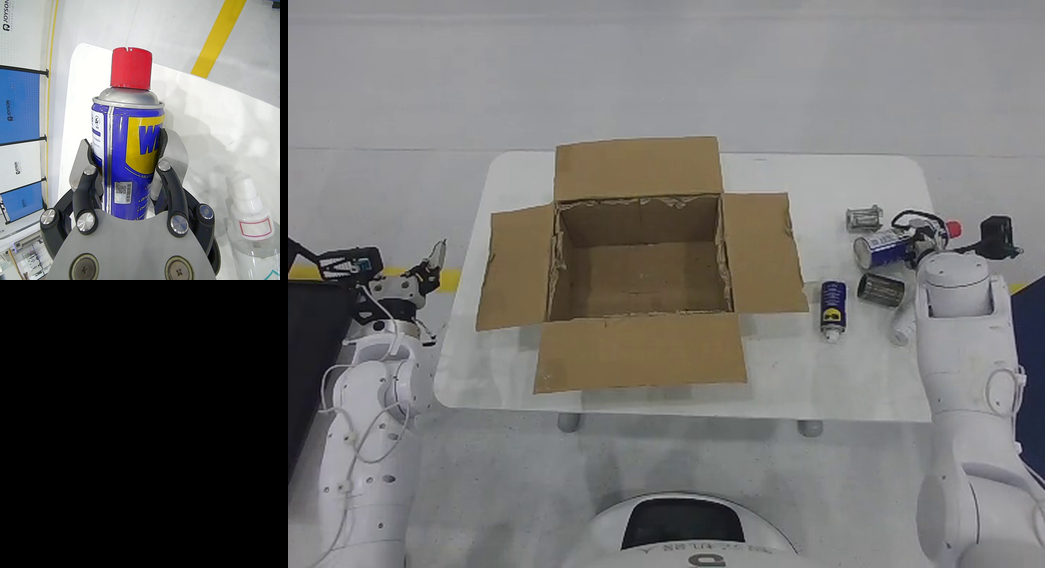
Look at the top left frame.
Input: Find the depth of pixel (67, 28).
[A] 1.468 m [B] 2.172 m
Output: [A] 1.468 m
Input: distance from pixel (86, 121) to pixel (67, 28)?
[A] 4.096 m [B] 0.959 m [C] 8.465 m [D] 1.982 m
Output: [D] 1.982 m
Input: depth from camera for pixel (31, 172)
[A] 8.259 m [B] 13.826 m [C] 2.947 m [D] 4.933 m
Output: [C] 2.947 m
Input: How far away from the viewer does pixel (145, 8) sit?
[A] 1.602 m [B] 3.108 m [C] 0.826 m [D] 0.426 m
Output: [C] 0.826 m
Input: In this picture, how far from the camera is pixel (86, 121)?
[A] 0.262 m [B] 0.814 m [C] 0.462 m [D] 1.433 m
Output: [A] 0.262 m
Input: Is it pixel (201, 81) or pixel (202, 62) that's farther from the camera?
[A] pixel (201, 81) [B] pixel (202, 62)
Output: [B] pixel (202, 62)
